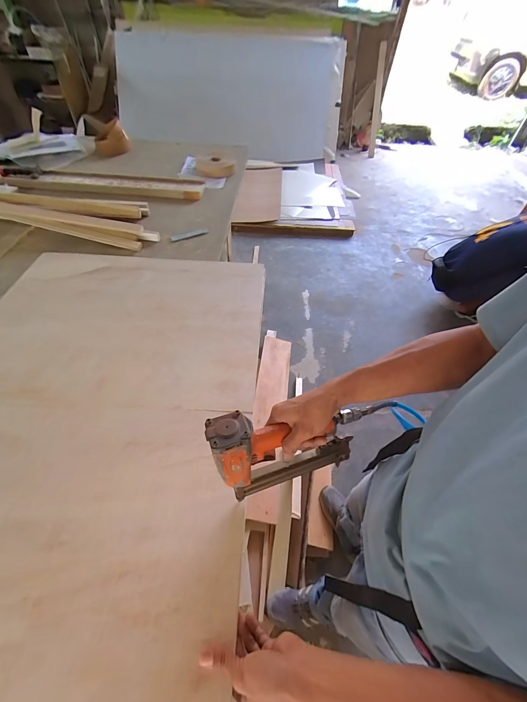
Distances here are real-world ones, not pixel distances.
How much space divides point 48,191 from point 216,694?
158.2 centimetres

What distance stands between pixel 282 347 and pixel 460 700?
1407mm

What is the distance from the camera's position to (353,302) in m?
1.95

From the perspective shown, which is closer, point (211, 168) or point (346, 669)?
point (346, 669)

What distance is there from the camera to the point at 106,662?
376mm

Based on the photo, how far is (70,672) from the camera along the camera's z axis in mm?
366

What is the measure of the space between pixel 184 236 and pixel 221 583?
95.8 centimetres

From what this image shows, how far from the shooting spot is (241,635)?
41.4 centimetres

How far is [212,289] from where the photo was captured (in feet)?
2.76

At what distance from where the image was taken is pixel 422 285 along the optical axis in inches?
79.41

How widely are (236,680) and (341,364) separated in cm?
138.0

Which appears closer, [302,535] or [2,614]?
[2,614]

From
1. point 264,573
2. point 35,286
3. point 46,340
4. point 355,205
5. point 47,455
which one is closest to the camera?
point 47,455

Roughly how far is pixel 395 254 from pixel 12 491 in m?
2.43

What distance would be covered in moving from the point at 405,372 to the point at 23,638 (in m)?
0.61

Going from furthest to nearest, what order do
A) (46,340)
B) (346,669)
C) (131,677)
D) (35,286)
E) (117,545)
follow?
(35,286), (46,340), (117,545), (131,677), (346,669)

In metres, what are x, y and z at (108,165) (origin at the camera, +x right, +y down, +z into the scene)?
(-0.747, -0.895, 1.427)

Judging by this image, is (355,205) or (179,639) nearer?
(179,639)

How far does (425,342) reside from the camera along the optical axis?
427mm

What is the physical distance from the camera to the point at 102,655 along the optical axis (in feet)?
1.25

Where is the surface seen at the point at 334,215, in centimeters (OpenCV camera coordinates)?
(56.8, -109.6, 237.9)

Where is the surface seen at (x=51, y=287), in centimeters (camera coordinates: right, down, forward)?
(-59.5, -17.8, 83.0)

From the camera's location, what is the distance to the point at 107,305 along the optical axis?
797 millimetres
